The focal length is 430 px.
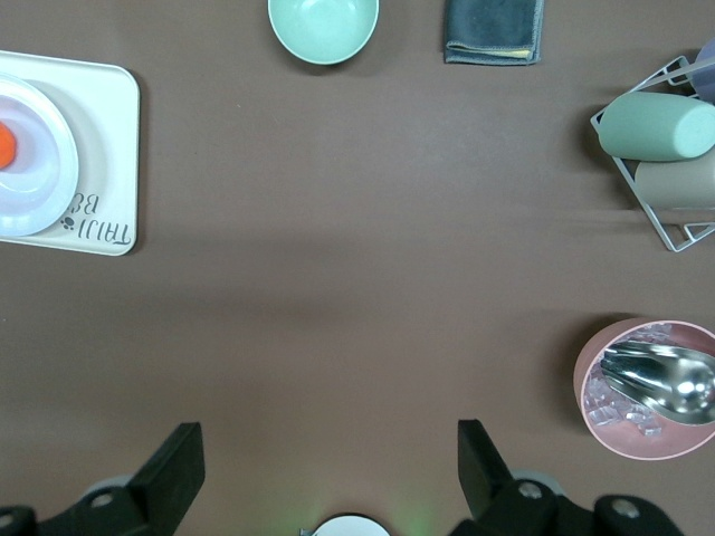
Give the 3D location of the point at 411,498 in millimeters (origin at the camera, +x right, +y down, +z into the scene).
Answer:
(85, 377, 707)

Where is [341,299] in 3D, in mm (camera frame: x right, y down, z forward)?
(-28, 45, 646)

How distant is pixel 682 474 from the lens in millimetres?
677

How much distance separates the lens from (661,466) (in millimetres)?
676

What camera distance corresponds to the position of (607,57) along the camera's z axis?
0.56 metres

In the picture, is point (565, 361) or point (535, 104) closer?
point (535, 104)

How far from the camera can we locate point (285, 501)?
2.360 feet

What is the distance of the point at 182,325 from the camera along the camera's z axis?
0.67 m

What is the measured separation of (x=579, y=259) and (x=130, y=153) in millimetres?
661

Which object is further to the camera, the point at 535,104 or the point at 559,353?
the point at 559,353

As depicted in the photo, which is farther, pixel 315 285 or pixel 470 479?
pixel 315 285

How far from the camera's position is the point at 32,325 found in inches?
26.58

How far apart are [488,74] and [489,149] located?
0.10 metres

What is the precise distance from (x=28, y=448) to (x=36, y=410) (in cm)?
7.5

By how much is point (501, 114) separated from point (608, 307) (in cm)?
32.1

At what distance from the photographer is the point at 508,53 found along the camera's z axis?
56.4cm

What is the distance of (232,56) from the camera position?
0.58 meters

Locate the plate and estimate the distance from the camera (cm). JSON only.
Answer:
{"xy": [34, 166], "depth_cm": 62.4}
